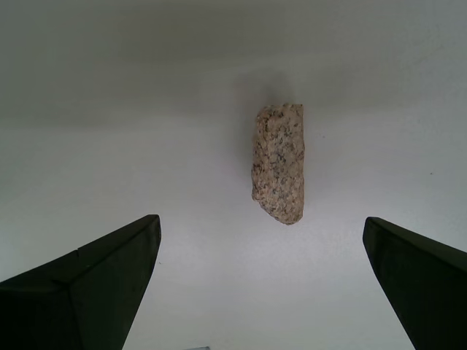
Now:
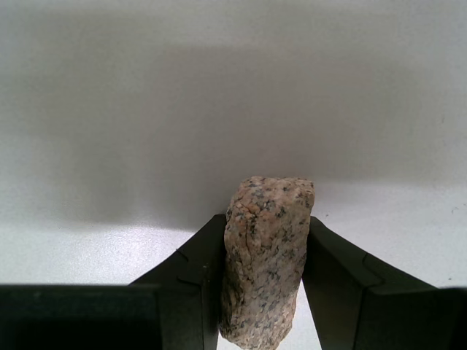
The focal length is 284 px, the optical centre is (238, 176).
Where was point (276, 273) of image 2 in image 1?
[283, 157]
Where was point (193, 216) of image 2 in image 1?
[233, 150]
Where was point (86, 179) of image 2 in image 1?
[164, 134]
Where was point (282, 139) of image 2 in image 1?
[282, 87]
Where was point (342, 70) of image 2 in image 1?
[313, 34]
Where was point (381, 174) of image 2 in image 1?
[357, 100]
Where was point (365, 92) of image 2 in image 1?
[332, 45]
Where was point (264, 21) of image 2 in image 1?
[256, 15]
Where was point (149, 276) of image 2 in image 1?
on the gripper
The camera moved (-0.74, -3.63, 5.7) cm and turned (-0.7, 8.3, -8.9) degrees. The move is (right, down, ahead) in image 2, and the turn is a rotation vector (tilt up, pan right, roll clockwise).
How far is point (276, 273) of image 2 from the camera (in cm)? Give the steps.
In image 1: (283, 157)
Lens distortion: small
With the camera's turn undone = (283, 157) rotated by (0.7, -8.3, 8.9) degrees = (244, 158)
Parallax in y = 158 − 273 = -115 px
Pixels from centre = 158 − 176 = -18 px
Depth = (focal length × move down − pixels from centre × move ahead) ÷ parallax = (284 × (-3.63) − (-18) × 5.7) ÷ (-115) = (-1030.92 − (-102.6)) ÷ (-115) = -928.32 ÷ (-115) = 8.1 cm
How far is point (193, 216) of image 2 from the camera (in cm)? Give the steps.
In image 1: (233, 150)
Lens distortion: small
With the camera's turn undone = (233, 150) rotated by (0.7, -8.3, 8.9) degrees = (196, 142)
Parallax in y = 142 − 216 = -74 px
Pixels from centre = 142 − 176 = -34 px
Depth = (focal length × move down − pixels from centre × move ahead) ÷ parallax = (284 × (-3.63) − (-34) × 5.7) ÷ (-74) = (-1030.92 − (-193.8)) ÷ (-74) = -837.12 ÷ (-74) = 11.3 cm
